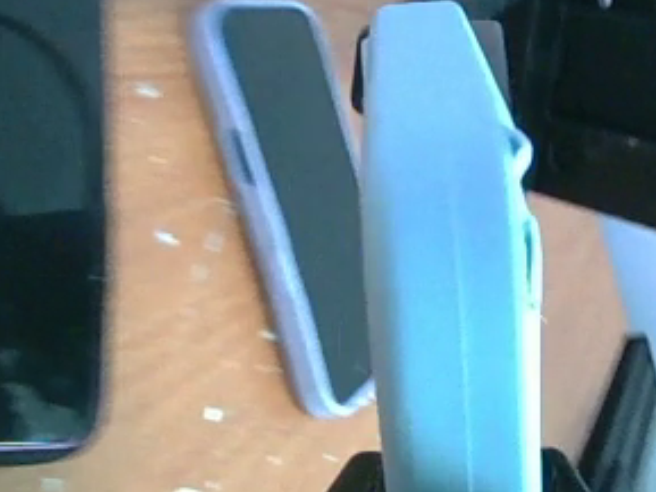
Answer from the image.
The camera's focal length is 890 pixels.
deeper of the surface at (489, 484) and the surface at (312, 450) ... The surface at (312, 450).
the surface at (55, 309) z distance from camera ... 0.221 meters.
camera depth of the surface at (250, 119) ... 0.306 meters.
